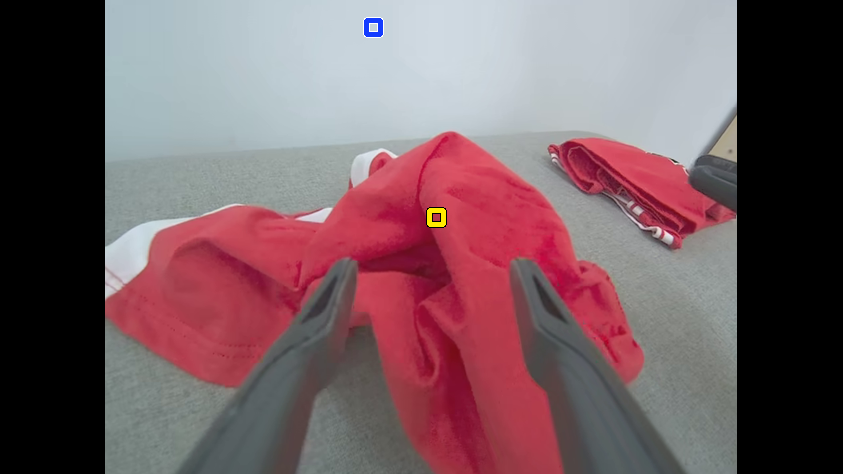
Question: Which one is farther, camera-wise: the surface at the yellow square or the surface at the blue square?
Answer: I'd go with the surface at the blue square.

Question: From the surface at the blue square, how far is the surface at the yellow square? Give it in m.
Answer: About 0.402 m.

